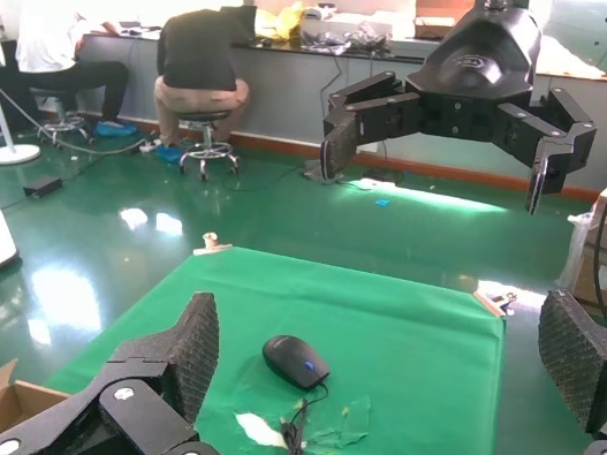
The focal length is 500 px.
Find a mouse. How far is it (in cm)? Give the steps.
Location: (296, 361)
Endpoints: (280, 376), (310, 346)
Apparent size = sqrt((310 - 280)^2 + (376 - 346)^2) = 42 px
True size: about 5.8 cm
Distance from the camera = focal length * true size / apparent size = 500 * 5.8 / 42 = 69.0 cm
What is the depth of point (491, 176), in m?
2.809
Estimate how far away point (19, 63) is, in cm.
280.1
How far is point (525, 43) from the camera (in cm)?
34.2
